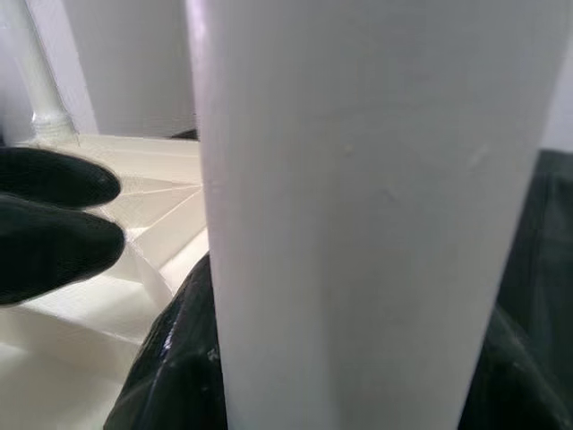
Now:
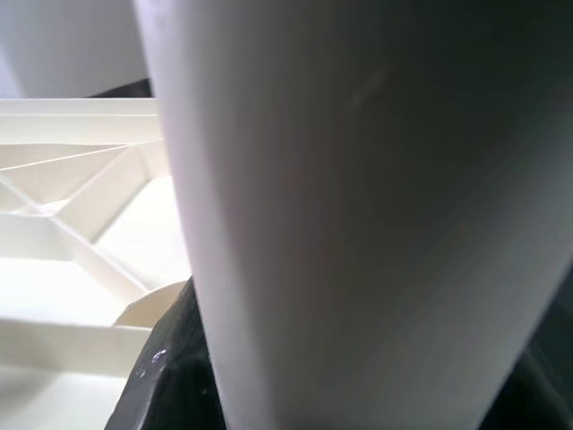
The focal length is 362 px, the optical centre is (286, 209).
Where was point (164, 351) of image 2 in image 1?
on the gripper
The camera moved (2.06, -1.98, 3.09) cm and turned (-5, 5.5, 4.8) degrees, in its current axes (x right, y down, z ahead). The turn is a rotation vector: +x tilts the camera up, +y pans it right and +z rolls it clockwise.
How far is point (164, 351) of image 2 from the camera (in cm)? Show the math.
In image 1: it moves with the camera, so can't triangulate
Estimated depth ≈ 6.1 cm
